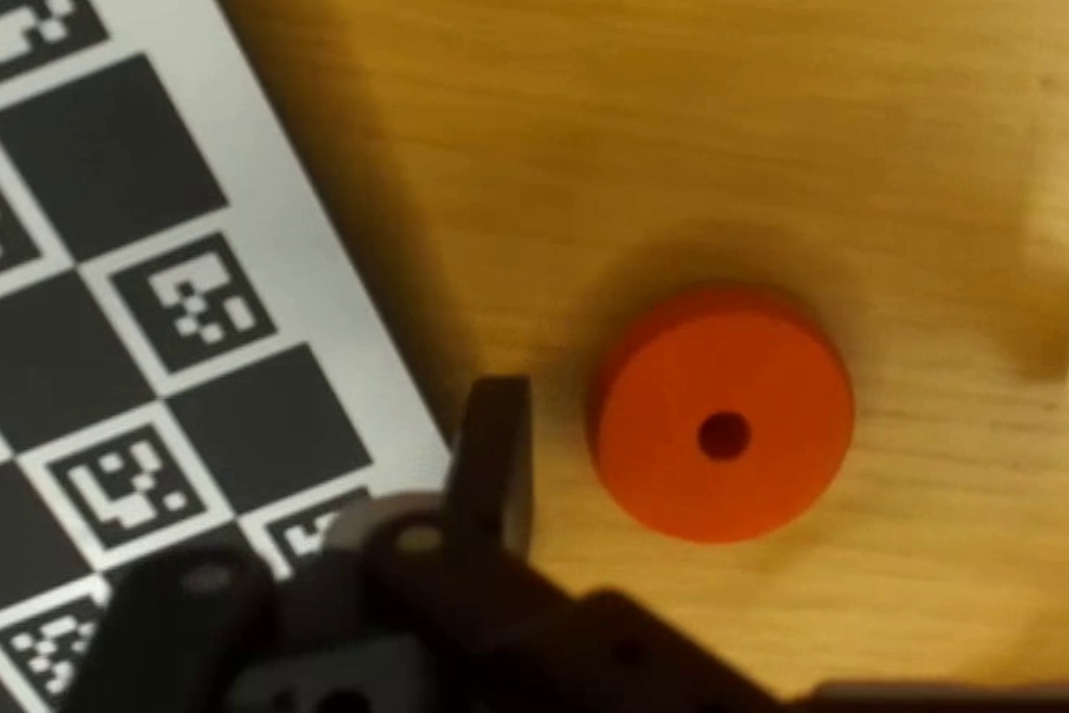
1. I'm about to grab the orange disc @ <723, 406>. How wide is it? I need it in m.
Approximately 0.037 m.
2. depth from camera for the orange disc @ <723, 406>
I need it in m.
Approximately 0.162 m.
